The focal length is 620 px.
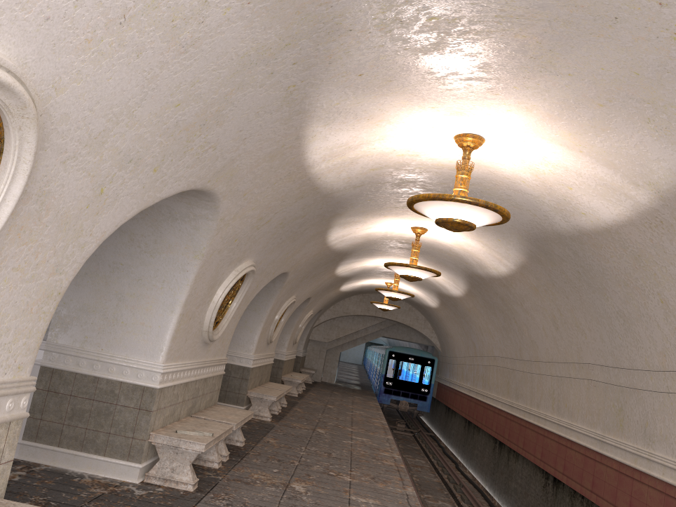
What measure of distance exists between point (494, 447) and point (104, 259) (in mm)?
11384

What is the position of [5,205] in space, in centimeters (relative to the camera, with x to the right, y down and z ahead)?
(-155, -23, 290)

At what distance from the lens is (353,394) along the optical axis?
23.2 meters

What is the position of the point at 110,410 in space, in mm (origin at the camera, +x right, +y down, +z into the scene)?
(-2389, 1649, 6532)

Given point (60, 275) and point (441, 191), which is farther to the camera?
point (441, 191)

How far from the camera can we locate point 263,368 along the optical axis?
14229mm

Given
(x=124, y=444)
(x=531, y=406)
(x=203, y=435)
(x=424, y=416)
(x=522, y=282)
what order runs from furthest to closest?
(x=424, y=416) → (x=531, y=406) → (x=522, y=282) → (x=203, y=435) → (x=124, y=444)

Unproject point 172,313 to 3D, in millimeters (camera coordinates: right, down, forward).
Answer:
(-1760, 643, 6631)

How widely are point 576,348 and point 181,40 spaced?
8.16 metres

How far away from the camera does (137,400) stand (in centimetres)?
654

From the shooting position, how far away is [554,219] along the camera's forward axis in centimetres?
746

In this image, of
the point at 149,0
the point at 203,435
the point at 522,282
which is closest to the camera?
the point at 149,0

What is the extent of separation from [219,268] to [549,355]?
653 cm

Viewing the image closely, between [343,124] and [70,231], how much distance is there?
2.67m

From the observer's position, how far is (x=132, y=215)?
4.36 metres

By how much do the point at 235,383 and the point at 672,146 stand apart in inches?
379

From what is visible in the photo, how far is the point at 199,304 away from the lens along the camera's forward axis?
286 inches

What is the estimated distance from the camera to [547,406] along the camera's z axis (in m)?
11.2

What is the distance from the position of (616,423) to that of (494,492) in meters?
6.68

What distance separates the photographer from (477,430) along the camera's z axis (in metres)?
17.1

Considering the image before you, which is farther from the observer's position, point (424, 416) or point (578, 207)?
point (424, 416)

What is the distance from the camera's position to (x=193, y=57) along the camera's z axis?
135 inches

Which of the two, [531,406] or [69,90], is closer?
[69,90]
